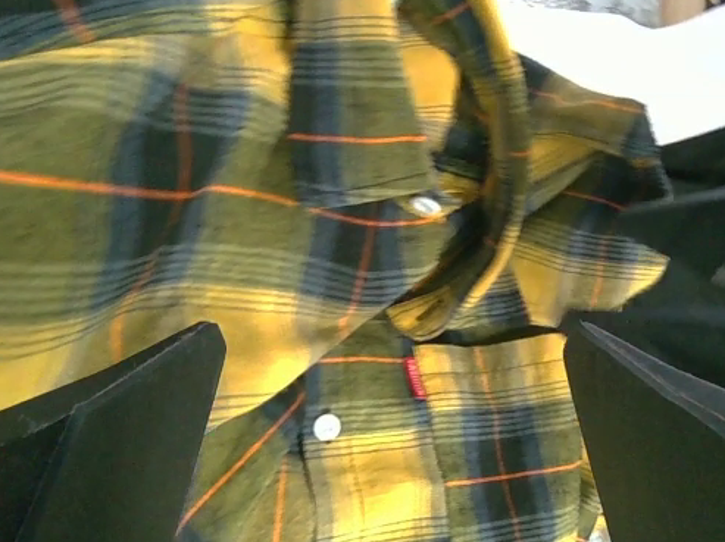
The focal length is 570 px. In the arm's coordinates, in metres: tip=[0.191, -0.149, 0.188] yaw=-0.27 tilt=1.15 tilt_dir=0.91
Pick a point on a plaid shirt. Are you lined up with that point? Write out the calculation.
Plaid shirt: pixel (178, 143)
Spot straight below the gripper: (238, 340)
Gap right in the picture ≈ -0.037 m
Gap up in the picture ≈ 0.062 m
Picture right, in the arm's axes = (cos(yaw), sin(yaw)) = (cos(-0.27), sin(-0.27)) = (0.964, -0.267)
Picture up, in the arm's axes = (-sin(yaw), cos(yaw)) = (0.267, 0.964)
Move = gap right * picture right + gap up * picture up = -0.037 * (0.964, -0.267) + 0.062 * (0.267, 0.964) = (-0.019, 0.070) m
New position = tip + move = (0.191, -0.149) + (-0.019, 0.070) = (0.172, -0.079) m
Distance to move = sqrt((-0.019)^2 + 0.070^2) = 0.073 m
Lined up (within 0.02 m)? 0.073 >= 0.02, so no
